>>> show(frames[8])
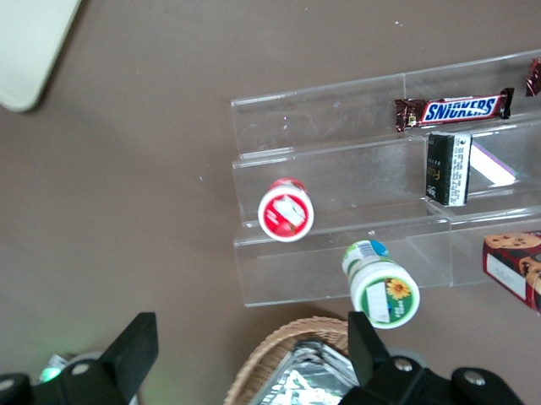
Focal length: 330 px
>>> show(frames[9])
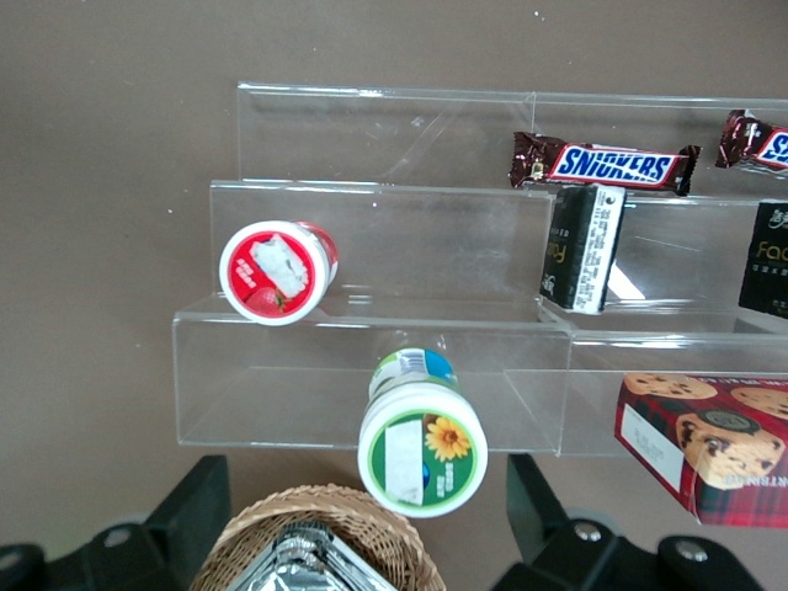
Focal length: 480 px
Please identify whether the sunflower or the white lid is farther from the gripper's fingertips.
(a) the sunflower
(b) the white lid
(b)
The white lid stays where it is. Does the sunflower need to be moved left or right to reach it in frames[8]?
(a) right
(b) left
(b)
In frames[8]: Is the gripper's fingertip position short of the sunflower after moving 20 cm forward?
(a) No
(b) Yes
(a)
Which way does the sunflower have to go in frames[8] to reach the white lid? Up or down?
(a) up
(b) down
(a)
